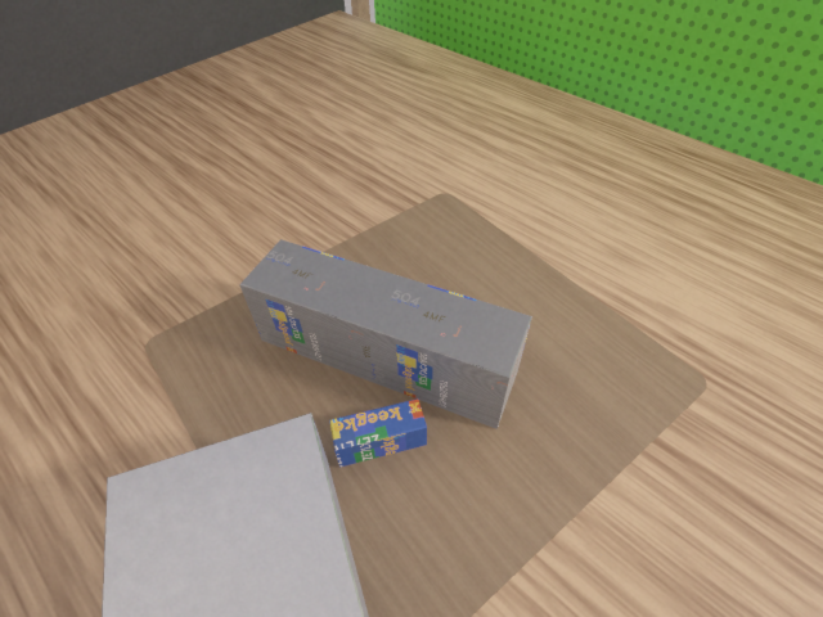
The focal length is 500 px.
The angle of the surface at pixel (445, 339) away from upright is 90°.
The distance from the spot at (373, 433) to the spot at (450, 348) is 2.6 inches.
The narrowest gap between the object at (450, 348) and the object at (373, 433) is 0.5 inches.
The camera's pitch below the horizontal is 49°.
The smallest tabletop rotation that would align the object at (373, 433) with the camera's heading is 76°.
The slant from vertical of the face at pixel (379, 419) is 90°.
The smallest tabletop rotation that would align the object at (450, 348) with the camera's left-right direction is 24°.
